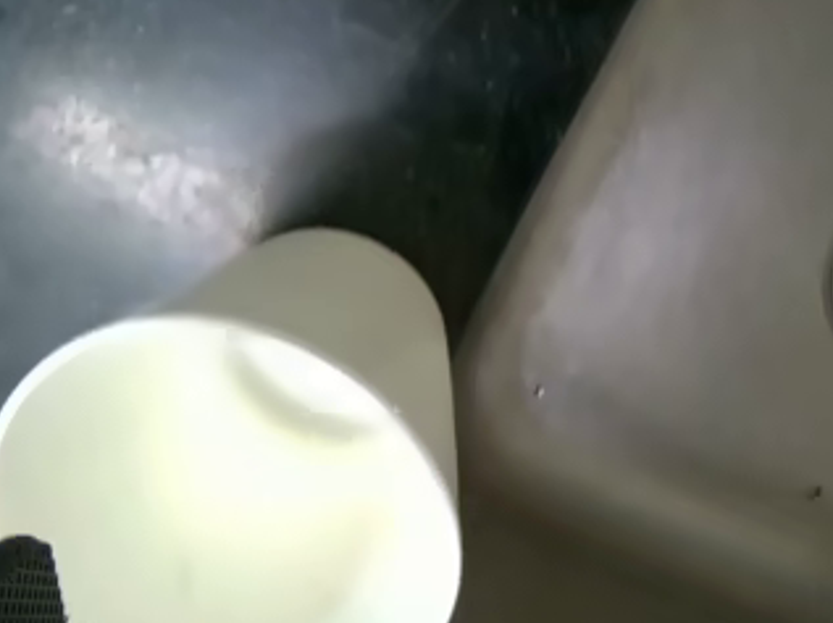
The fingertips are 114 mm off the countertop.
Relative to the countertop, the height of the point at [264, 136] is 0 mm.
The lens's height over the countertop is 193 mm.
